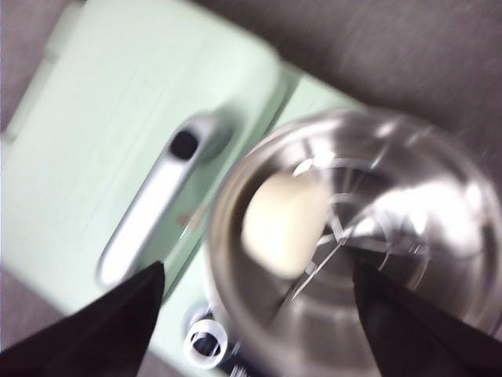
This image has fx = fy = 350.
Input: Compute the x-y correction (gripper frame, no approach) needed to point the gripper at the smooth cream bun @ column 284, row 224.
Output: right by 1.5 centimetres, down by 2.1 centimetres
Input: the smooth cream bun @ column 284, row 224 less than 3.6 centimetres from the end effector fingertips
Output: nope
